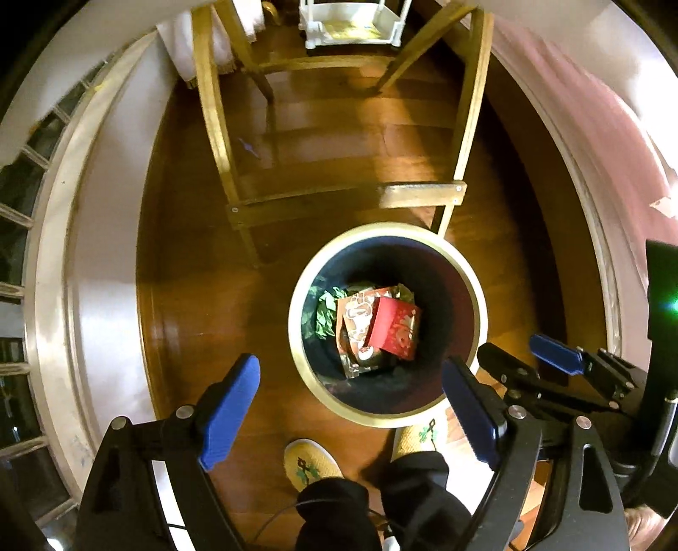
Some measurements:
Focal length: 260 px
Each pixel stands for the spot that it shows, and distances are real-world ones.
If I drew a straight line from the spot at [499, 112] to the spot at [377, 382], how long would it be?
73.6 centimeters
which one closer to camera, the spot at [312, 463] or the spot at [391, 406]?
the spot at [391, 406]
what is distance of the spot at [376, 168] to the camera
61.5 centimeters
